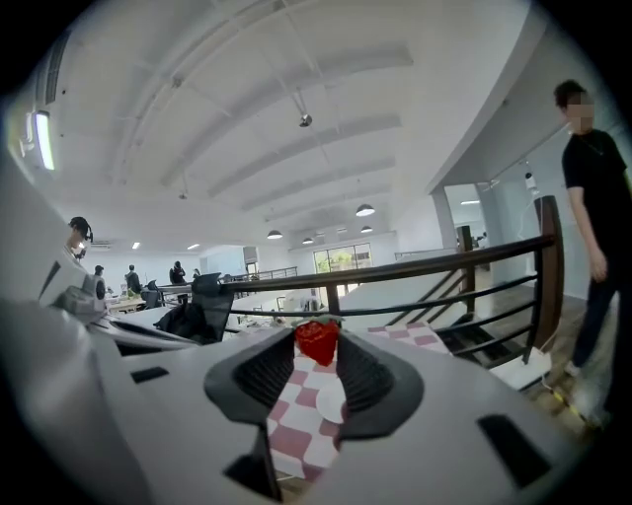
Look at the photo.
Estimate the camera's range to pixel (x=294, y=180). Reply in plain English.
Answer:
The distance from the camera to pixel (x=294, y=180) comes out to 4.17 m.
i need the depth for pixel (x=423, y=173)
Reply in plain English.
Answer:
The camera is separated from pixel (x=423, y=173) by 2.40 m.
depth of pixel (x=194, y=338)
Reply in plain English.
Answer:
Relative to the camera, pixel (x=194, y=338) sits at a depth of 0.67 m.
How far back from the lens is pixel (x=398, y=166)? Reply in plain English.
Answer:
From the lens, pixel (x=398, y=166) is about 3.51 m away.
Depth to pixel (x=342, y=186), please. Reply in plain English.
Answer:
The depth of pixel (x=342, y=186) is 4.65 m.
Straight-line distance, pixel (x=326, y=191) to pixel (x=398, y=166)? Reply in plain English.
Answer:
The vector from pixel (x=326, y=191) to pixel (x=398, y=166) has a length of 2.38 m.
